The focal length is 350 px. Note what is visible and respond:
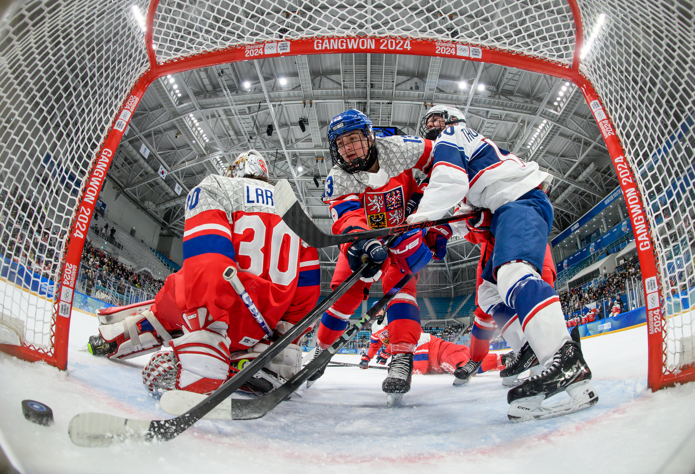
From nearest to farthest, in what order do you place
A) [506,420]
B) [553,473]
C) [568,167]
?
[553,473]
[506,420]
[568,167]

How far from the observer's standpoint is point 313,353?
2.51 meters

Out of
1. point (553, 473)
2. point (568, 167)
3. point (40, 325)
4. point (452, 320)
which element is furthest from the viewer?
point (452, 320)

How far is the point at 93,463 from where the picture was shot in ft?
2.39

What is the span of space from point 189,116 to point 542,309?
11.6 metres

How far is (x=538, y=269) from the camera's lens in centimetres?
131

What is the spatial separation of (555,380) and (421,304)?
2353 centimetres

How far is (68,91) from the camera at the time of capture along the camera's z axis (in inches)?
68.6

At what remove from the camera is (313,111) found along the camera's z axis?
34.4 ft

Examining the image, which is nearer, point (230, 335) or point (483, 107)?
point (230, 335)

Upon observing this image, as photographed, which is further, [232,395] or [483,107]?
[483,107]

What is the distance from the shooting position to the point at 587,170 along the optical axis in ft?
42.8

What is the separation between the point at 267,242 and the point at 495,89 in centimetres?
1051

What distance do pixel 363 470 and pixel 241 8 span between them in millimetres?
2594

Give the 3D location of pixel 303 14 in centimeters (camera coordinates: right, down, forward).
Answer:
(-30, -152, 241)

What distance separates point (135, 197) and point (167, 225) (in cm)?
224

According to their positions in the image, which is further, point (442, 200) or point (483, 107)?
point (483, 107)

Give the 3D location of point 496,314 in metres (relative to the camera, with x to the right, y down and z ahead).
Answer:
(0.85, 0.44, 2.02)

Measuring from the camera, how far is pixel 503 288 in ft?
4.30

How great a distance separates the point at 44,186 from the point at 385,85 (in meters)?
9.38

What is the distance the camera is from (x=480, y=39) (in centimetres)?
230

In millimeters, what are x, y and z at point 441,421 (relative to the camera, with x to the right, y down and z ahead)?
(351, 687, 1317)

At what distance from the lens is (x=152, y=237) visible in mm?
16156
